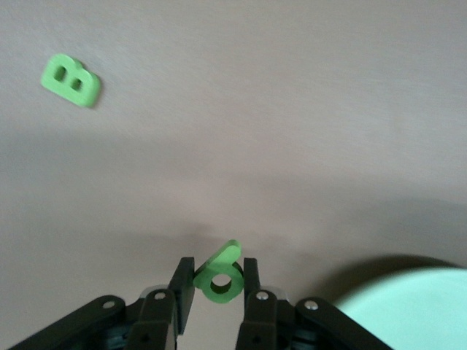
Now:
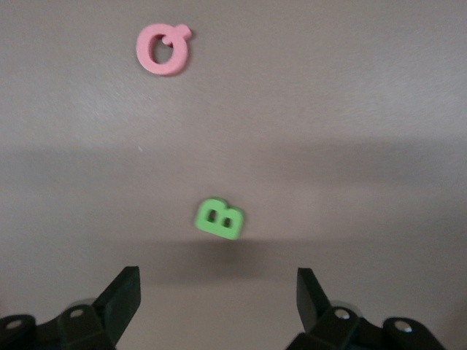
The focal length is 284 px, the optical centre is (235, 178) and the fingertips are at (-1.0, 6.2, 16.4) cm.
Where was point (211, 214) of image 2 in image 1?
[59, 71]
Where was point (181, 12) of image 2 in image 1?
out of view
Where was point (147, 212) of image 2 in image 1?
out of view
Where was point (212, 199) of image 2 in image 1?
[64, 55]
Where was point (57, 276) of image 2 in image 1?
out of view
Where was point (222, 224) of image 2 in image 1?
[70, 85]
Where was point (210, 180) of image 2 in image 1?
[67, 36]
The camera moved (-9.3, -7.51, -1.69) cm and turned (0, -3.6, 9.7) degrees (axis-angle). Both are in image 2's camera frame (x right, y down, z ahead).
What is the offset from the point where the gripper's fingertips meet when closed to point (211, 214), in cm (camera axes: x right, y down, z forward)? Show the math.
Same point in image 1: (59, 71)
Lens distortion: small
With the camera's turn undone = (59, 71) rotated by (0, 3.6, -9.7) degrees = (68, 104)
Shift in x = 68 - 211 = -143 px
Pixels from centre = 68 - 235 = -167 px
Depth = (focal length * move right - pixels from centre * move ahead) / shift = (284 * (-9.3) - (-167) * (-1.69)) / (-143) = (-2641.2 - 282.23) / (-143) = -2923.43 / (-143) = 20.4 cm
Right of the camera = (x - centre x) * depth / focal length = (211 - 235) * 20.4 / 284 = -1.7 cm
Down from the camera = (y - centre y) * depth / focal length = (214 - 178) * 20.4 / 284 = 2.6 cm
Offset = (right, down, depth) - fingertips = (-1.7, 2.6, 20.4) - (-1.0, 6.2, 16.4) = (-0.7, -3.6, 4.0) cm
Would the fingertips close on that exact spot? no
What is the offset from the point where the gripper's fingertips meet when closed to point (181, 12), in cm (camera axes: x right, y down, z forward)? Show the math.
Same point in image 1: out of view, so can't triangulate
Depth by eye ≈ 18.9 cm
Right of the camera = (x - centre x) * depth / focal length = (181 - 235) * 18.9 / 284 = -3.6 cm
Down from the camera = (y - centre y) * depth / focal length = (12 - 178) * 18.9 / 284 = -11.0 cm
Offset = (right, down, depth) - fingertips = (-3.6, -11.0, 18.9) - (-1.0, 6.2, 16.4) = (-2.6, -17.2, 2.5) cm
Would the fingertips close on that exact spot? no
